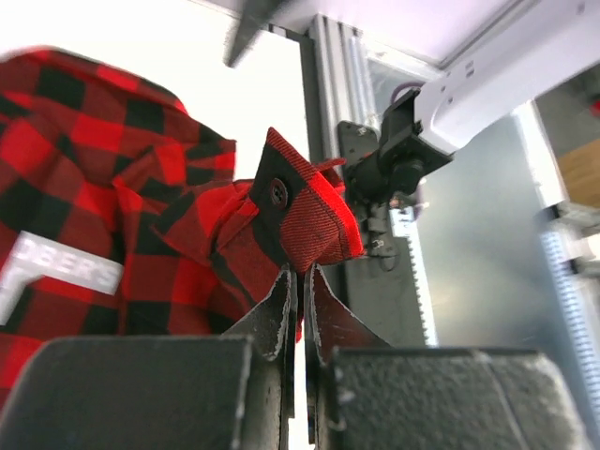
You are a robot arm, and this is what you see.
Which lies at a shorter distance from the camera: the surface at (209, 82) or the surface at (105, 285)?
the surface at (105, 285)
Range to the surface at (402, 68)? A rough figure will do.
657 millimetres
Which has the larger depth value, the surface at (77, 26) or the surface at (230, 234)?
the surface at (77, 26)
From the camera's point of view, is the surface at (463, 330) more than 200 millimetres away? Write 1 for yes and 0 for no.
1
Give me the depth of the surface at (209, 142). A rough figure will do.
405 millimetres
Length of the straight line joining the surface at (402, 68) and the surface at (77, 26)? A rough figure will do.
503 millimetres
